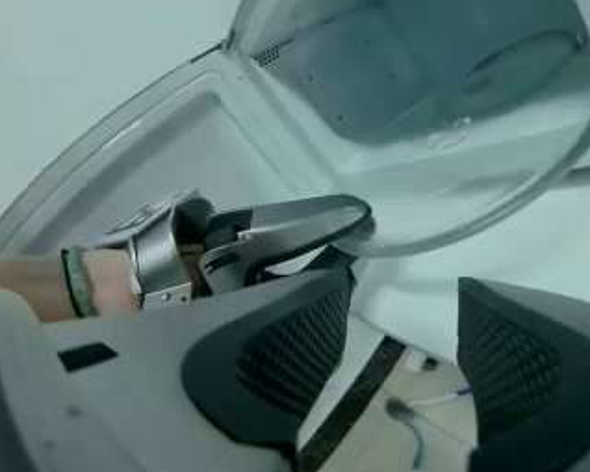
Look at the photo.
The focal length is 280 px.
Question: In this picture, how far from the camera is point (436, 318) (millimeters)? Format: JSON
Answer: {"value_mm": 170}

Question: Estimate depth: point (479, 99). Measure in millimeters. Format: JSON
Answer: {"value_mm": 221}

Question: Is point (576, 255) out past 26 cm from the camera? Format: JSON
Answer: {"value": false}

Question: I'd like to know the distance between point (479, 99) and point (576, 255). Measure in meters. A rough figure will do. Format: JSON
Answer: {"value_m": 0.20}

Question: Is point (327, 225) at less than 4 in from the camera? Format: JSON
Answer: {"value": false}

